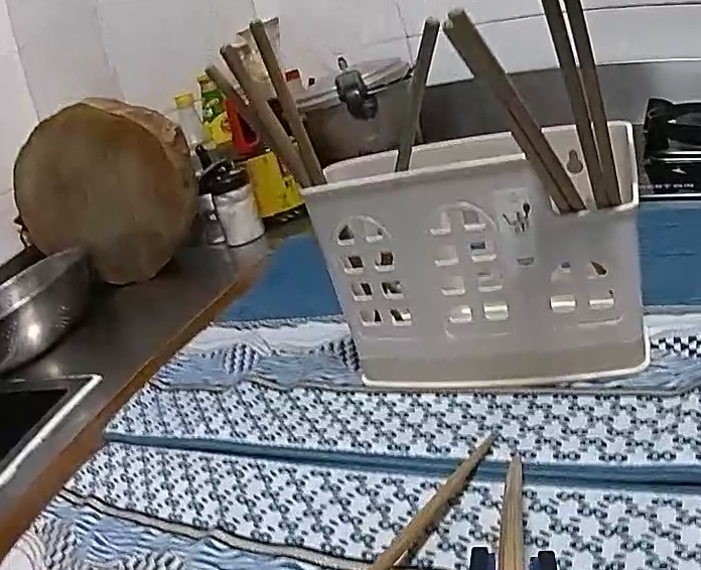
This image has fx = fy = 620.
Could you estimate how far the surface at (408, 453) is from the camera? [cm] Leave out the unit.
34.1

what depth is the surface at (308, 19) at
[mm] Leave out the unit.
1246

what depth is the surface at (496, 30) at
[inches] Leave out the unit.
43.3

